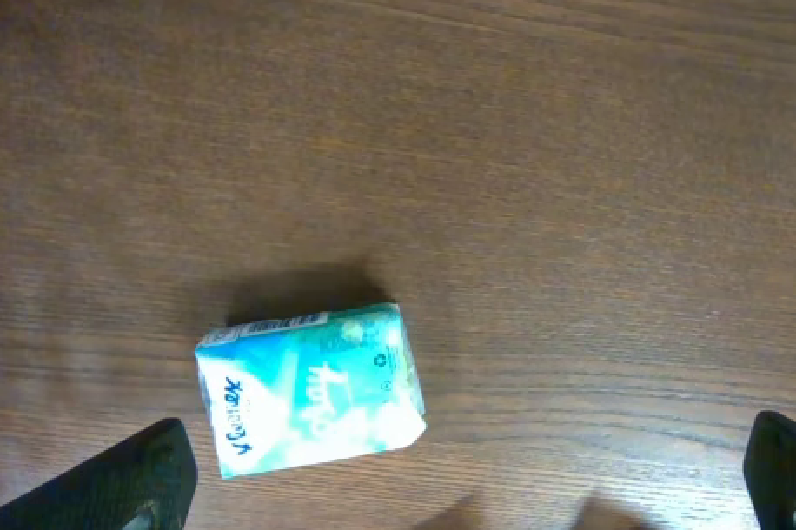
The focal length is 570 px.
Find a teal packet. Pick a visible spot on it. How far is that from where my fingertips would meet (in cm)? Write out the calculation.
Where the fingertips would meet: pixel (469, 447), depth ≈ 9.5 cm
Teal packet: pixel (308, 377), depth ≈ 20.1 cm
Forward = object depth - fingertip depth = 20.1 - 9.5 = 10.6 cm
Right of the fingertips ≈ -5.8 cm
Down from the fingertips ≈ 1.3 cm
Straight-line distance = √(forward² + right² + down²) = √(10.6² + (-5.8)² + 1.3²) = 12.2 cm
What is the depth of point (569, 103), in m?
0.227
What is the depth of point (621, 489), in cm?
24.4
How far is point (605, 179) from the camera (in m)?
0.231
